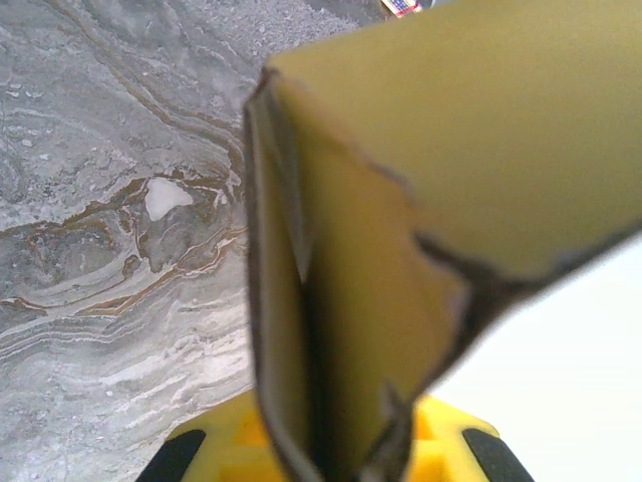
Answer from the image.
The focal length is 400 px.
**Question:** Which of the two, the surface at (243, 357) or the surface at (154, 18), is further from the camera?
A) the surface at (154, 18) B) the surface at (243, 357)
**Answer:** B)

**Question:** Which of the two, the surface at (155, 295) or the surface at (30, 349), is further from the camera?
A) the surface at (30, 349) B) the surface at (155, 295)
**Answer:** B)

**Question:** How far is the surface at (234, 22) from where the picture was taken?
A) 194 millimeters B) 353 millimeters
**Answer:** A)

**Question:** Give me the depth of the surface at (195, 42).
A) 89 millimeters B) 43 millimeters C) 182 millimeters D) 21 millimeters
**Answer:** C)

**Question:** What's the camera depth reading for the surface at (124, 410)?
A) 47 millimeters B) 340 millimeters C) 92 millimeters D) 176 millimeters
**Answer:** D)

